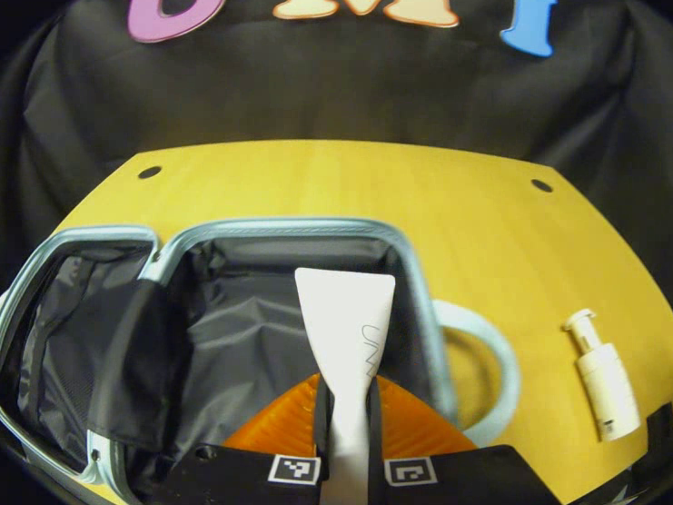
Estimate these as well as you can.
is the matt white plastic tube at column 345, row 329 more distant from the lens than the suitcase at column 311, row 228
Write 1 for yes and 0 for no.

0

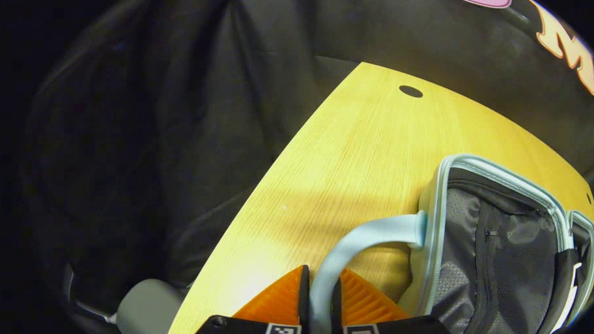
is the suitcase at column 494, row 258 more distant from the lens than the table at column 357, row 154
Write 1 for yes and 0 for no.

0

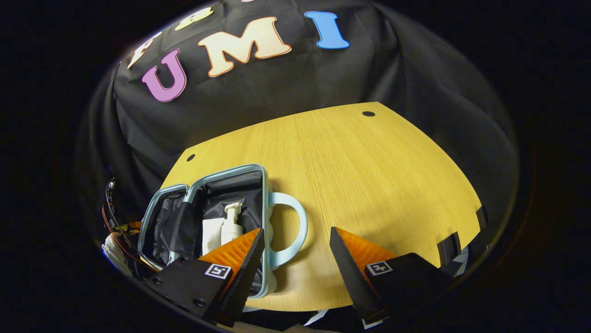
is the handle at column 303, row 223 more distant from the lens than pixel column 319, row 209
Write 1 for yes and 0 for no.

0

